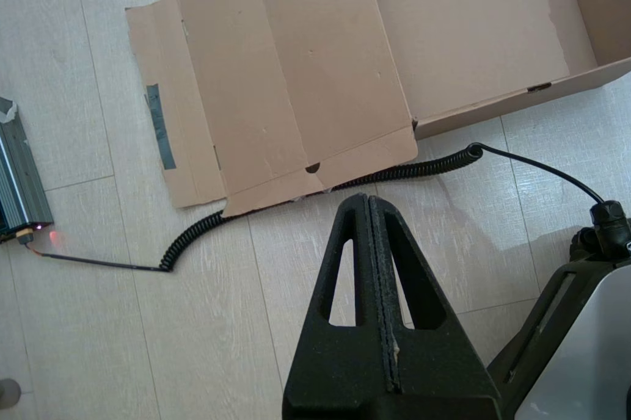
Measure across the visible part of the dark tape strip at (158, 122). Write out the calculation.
True size ~ 14.5 cm
Edge pixels: (150, 86), (169, 168)
Size in the image = sqrt((169 - 150)**2 + (168 - 86)**2) = 84 px
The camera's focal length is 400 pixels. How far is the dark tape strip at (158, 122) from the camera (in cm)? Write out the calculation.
Distance = focal length * true size / size in the image = 400 * 14.5 / 84 = 69.0 cm
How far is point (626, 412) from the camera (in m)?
0.355
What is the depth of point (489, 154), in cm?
61.8
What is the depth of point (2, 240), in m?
0.686
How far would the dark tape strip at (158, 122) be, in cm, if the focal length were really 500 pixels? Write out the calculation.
Distance = focal length * true size / size in the image = 500 * 14.5 / 84 = 86.3 cm
